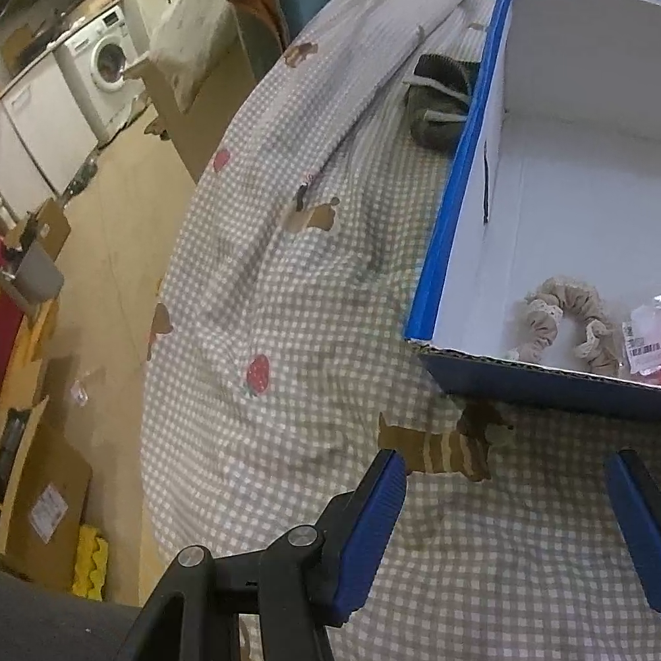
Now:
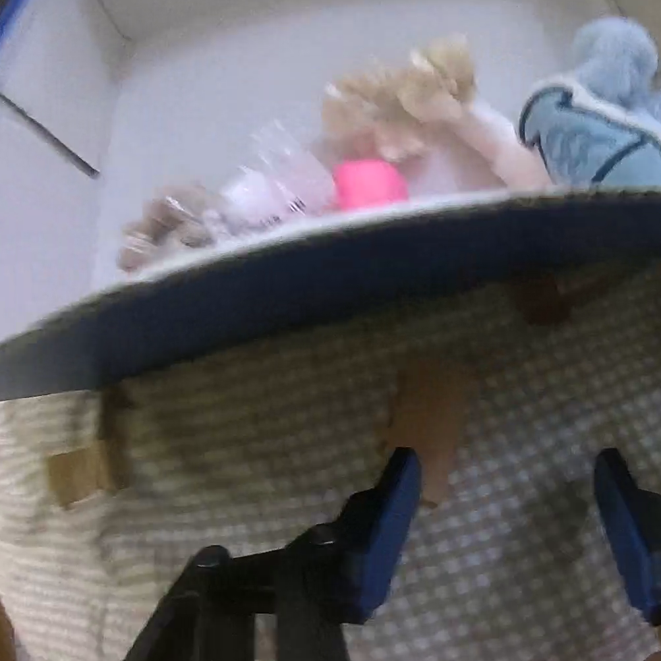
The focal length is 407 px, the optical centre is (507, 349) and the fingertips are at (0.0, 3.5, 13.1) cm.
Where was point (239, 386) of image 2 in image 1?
[603, 443]
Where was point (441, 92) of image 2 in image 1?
out of view
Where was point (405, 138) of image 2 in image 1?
out of view
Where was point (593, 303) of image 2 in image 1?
out of view
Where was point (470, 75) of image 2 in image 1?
out of view
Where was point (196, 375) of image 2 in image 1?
[570, 424]
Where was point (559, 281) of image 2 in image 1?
out of view
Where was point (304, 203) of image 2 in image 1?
out of view
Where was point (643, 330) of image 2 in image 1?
out of view
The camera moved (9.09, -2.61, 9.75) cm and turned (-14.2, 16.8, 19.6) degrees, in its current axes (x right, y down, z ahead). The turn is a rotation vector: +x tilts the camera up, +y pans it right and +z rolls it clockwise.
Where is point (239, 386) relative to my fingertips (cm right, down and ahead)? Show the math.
In image 1: (603, 443)
Lens distortion: too large to triangulate
Estimated depth ≈ 12.4 cm
Right of the camera ≈ -9.7 cm
Down from the camera ≈ 1.4 cm
Offset = (right, down, depth) - fingertips = (-9.7, 1.4, 12.4) - (0.0, 3.5, 13.1) = (-9.7, -2.1, -0.7) cm
Between the fingers? no
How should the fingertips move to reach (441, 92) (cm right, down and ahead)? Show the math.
In image 1: out of view, so can't triangulate
Estimated depth ≈ 12.8 cm
Right of the camera ≈ -2.4 cm
Down from the camera ≈ -9.5 cm
Offset = (right, down, depth) - fingertips = (-2.4, -9.5, 12.8) - (0.0, 3.5, 13.1) = (-2.4, -13.0, -0.3) cm
Between the fingers? no
